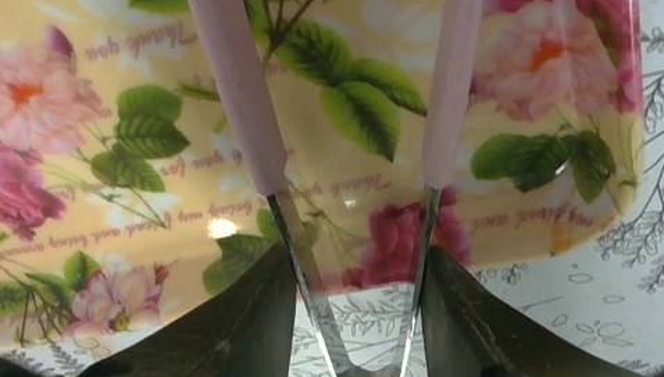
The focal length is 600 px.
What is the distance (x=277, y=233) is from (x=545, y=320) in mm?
91

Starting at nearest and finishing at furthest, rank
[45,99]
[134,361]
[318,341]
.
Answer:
[134,361] → [45,99] → [318,341]

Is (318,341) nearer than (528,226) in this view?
No

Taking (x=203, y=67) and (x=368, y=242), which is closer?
(x=203, y=67)

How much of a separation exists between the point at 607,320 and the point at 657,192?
5.4 centimetres

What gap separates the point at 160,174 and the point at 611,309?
14.0cm

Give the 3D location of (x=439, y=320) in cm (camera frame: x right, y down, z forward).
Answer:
(1.9, 2.3, 10.6)

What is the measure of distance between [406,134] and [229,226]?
0.06m

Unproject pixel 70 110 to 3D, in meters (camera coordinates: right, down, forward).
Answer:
(-0.062, -0.018, 0.145)

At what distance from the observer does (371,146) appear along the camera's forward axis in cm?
14.5

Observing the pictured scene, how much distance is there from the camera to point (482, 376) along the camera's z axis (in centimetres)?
6.9

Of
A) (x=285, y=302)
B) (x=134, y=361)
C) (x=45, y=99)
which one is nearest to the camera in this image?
(x=134, y=361)

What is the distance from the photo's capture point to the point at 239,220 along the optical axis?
0.17 metres

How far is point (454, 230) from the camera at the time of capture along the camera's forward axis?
0.15m

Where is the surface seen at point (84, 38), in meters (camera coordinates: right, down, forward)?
(-0.053, -0.032, 0.131)

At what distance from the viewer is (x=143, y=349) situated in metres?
0.08

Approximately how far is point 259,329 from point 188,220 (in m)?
0.08

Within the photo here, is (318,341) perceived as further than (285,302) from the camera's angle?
Yes

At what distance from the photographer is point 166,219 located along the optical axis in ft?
0.55

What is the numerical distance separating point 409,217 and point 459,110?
3.9cm

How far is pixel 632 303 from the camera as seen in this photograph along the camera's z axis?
0.18 m

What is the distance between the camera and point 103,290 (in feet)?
0.61

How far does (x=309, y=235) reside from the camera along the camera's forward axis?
166 millimetres
